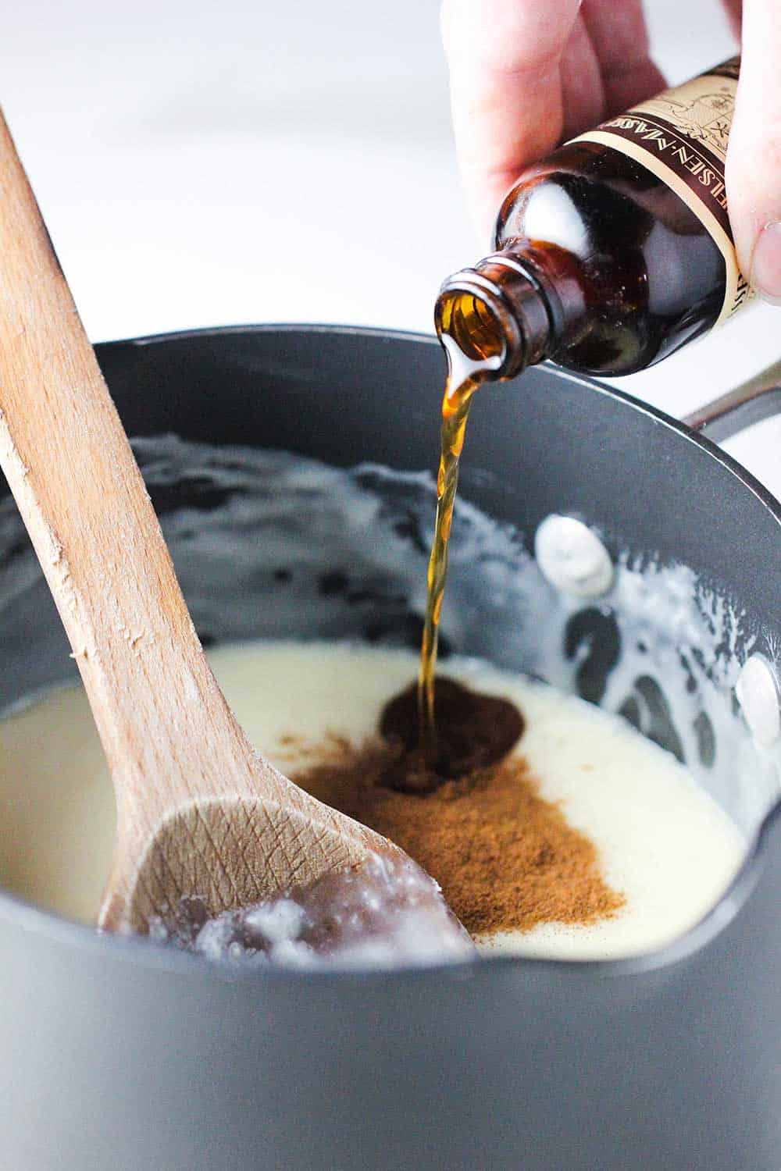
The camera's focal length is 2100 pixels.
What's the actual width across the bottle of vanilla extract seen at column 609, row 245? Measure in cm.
My estimate is 4.7 centimeters.

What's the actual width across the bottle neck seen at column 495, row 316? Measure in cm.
My estimate is 2.3 centimeters.

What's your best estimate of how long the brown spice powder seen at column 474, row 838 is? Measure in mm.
It comes to about 75 millimeters.

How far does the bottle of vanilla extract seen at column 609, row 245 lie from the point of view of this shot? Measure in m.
That's 0.417 meters.

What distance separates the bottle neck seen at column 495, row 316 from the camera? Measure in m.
About 0.412 meters from the camera.

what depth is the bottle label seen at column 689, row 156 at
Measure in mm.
Looks like 419 millimeters.

